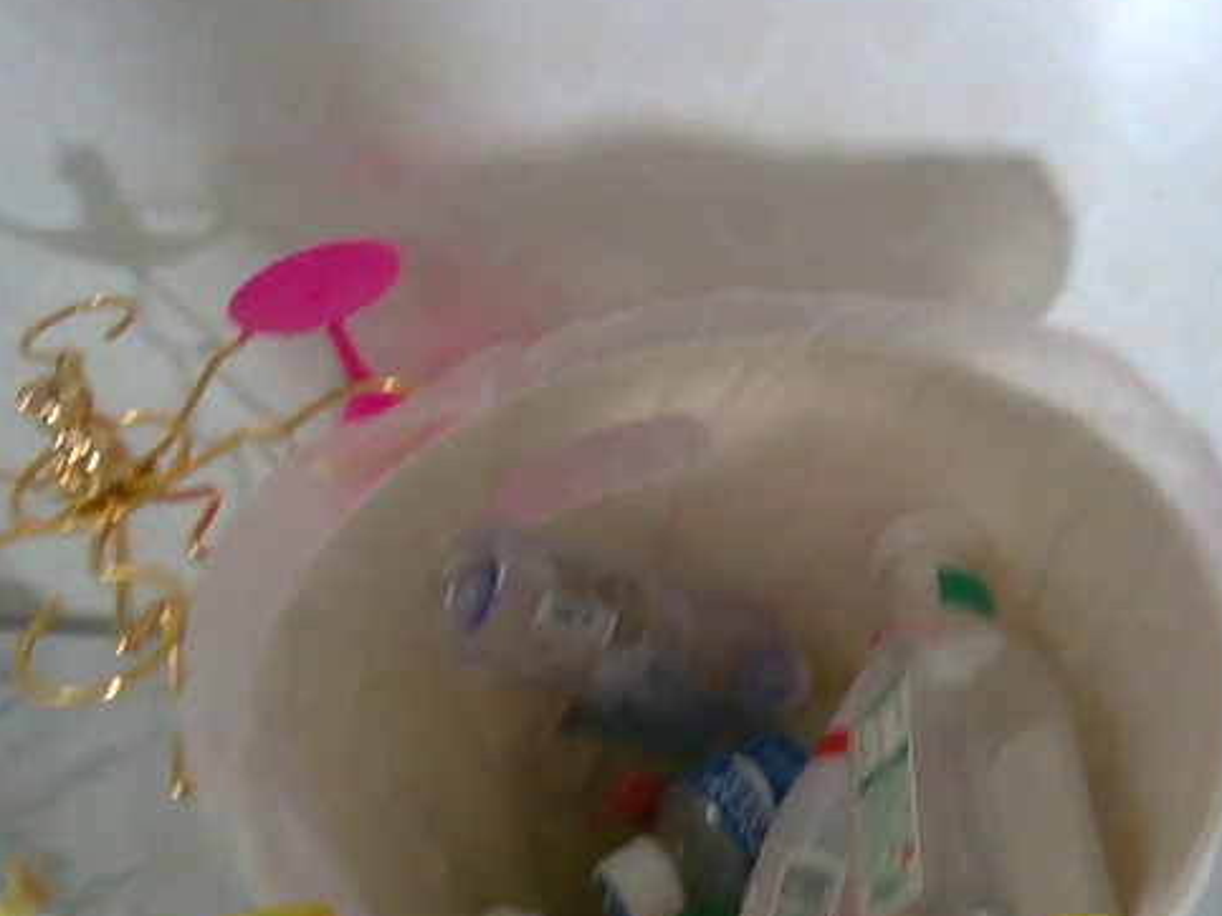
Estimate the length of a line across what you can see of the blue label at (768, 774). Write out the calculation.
Actual span ≈ 4.4 cm
Endpoints: (713, 821), (799, 749)
Span in pixels = sqrt((799 - 713)^2 + (821 - 749)^2) = 112 px
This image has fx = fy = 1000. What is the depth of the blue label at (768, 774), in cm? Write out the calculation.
Depth = focal length * actual span / span in pixels = 1000 * 4.4 / 112 = 39.3 cm
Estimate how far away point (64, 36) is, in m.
0.417
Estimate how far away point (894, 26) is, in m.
0.358
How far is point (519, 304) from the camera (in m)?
0.478
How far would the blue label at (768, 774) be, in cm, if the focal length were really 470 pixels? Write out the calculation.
Depth = focal length * actual span / span in pixels = 470 * 4.4 / 112 = 18.5 cm
